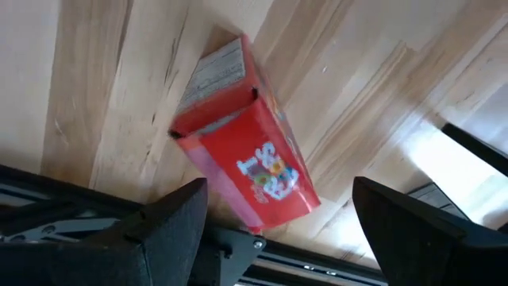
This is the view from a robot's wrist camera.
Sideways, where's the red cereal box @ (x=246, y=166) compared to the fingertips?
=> left: 16 mm
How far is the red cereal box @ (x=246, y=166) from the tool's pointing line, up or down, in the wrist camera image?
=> up: 10 mm
